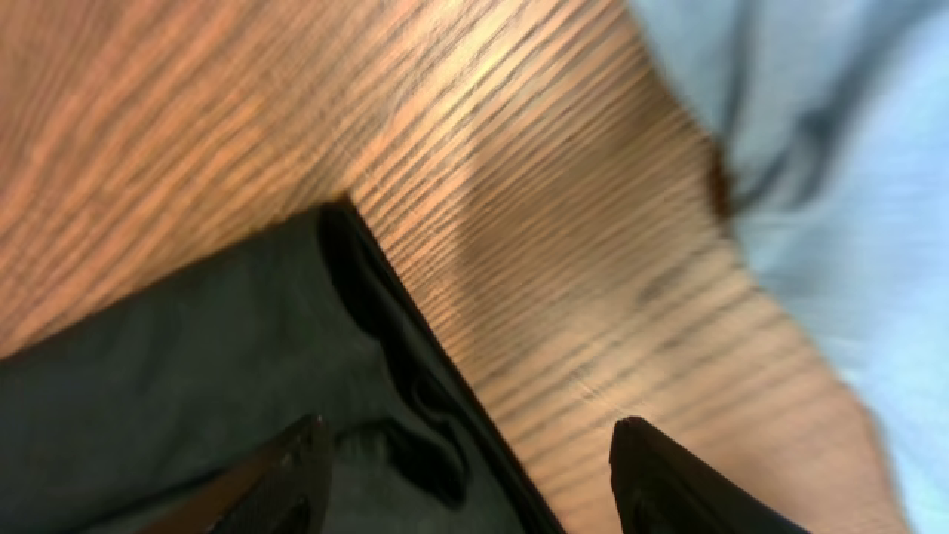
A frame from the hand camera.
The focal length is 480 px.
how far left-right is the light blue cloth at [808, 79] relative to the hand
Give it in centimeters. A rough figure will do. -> Right 8cm
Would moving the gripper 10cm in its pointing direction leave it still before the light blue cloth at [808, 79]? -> Nope
